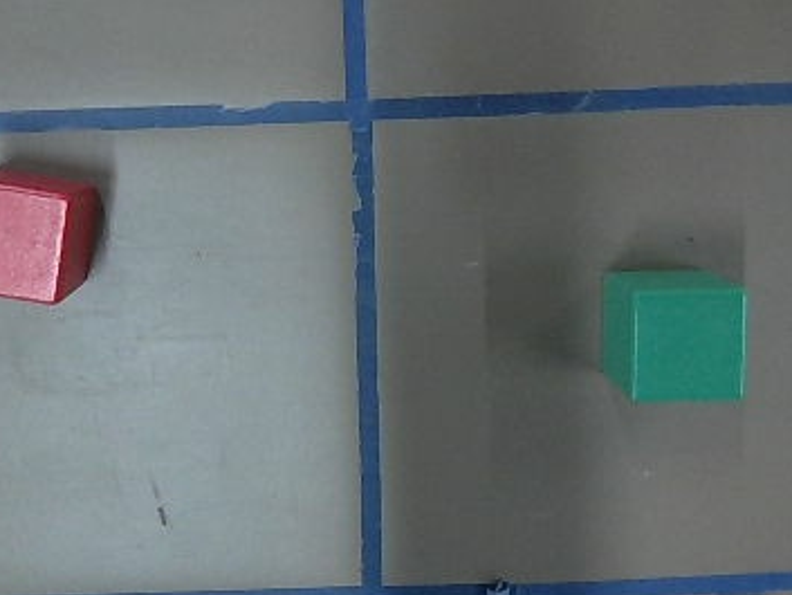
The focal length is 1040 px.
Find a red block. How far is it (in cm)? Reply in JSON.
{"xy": [25, 230], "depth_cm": 44.0}
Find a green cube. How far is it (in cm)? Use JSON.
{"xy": [674, 324], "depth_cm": 44.2}
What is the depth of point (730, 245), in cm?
48.6
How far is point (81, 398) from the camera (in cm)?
50.2
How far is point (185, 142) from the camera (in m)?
0.483
